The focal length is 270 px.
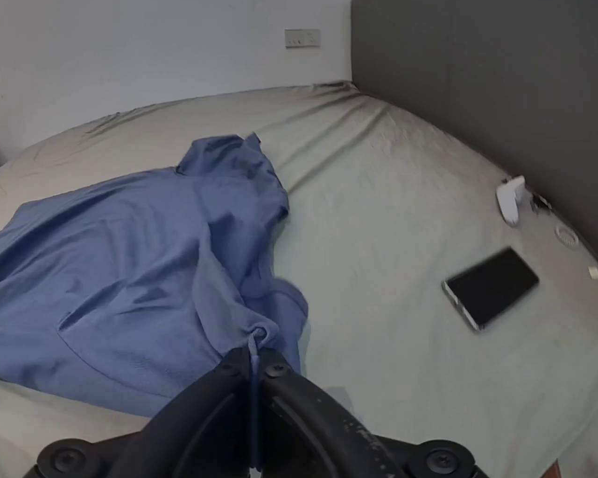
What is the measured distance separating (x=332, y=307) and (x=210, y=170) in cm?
30.2

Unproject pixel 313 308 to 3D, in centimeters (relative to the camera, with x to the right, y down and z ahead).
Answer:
(1.5, 7.0, 26.1)

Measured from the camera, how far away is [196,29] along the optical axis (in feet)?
2.99

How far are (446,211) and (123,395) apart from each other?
1.547 ft

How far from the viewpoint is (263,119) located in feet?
2.41

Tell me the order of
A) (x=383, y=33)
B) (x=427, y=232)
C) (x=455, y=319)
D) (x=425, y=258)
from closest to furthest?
(x=455, y=319) < (x=425, y=258) < (x=427, y=232) < (x=383, y=33)

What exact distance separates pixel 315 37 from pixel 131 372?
143.7cm

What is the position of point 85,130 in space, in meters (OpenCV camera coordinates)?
(-0.981, -0.517, 0.894)

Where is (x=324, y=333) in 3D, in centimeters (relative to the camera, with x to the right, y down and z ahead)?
(2.5, 8.9, 24.0)

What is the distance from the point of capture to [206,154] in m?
0.43

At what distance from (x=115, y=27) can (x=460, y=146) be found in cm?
149.9

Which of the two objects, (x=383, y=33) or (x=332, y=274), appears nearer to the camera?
(x=332, y=274)

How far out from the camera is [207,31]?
0.94 meters

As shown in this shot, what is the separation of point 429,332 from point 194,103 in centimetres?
119.6

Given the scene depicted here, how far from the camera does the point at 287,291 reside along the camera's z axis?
26.3cm

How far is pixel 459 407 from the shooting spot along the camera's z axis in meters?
0.18

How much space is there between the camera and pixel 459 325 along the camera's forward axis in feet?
0.79

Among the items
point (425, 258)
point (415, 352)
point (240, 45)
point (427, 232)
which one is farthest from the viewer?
point (240, 45)

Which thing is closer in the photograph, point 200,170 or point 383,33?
point 200,170

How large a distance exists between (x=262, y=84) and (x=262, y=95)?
0.658 ft

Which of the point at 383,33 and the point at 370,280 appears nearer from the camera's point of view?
the point at 370,280

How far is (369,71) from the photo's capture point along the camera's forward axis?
1.01 meters

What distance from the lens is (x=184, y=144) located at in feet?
1.99
